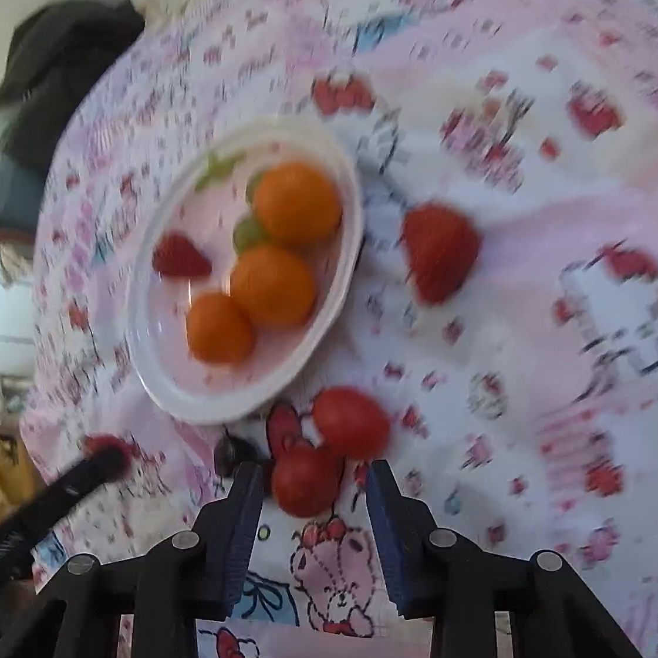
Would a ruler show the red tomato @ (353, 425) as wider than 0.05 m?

Nope.

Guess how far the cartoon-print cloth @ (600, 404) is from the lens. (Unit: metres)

0.091 m.

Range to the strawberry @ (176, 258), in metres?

0.227 m.

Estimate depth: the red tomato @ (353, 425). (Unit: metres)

0.142 m.

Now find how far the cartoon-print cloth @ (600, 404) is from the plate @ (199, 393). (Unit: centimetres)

20.4 cm.

